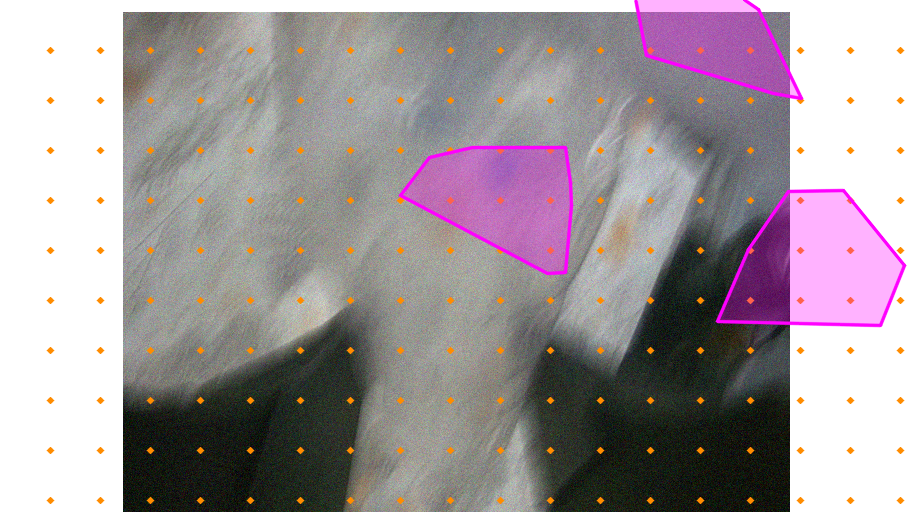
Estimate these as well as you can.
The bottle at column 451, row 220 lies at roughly 3.2 inches from the camera.
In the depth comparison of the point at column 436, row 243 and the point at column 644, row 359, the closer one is the point at column 436, row 243.
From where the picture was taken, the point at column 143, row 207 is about 12.6 inches away.
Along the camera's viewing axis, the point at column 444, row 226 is 3.2 inches out.
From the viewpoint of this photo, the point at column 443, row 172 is 3.1 inches away.
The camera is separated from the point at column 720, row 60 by 21.4 inches.
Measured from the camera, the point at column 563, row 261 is 3.5 inches away.
